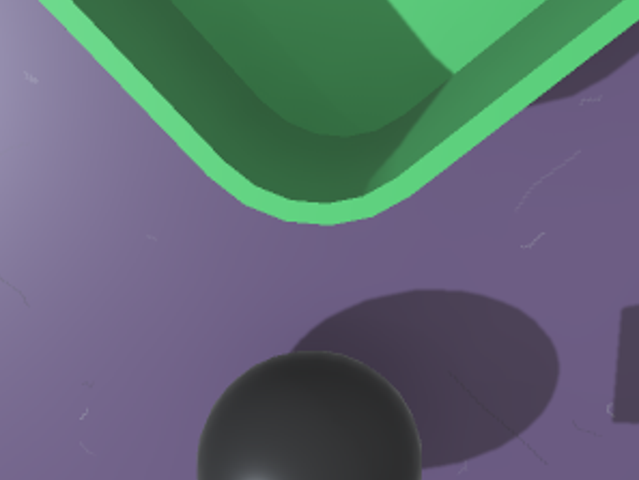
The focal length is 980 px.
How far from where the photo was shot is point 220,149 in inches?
5.50

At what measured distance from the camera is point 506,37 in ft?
0.505

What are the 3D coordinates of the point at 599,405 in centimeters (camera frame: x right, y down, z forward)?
(5.5, 3.2, 18.6)

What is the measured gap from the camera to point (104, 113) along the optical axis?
17.4cm

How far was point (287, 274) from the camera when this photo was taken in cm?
18.2

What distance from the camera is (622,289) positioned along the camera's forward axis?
176 millimetres

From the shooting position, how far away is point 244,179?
5.46 inches

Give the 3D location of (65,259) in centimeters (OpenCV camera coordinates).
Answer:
(-4.6, 0.4, 18.6)

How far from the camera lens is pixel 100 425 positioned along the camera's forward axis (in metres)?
0.200

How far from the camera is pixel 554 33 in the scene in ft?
0.443

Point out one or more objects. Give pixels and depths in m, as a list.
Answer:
- ball (308, 463): 0.155 m
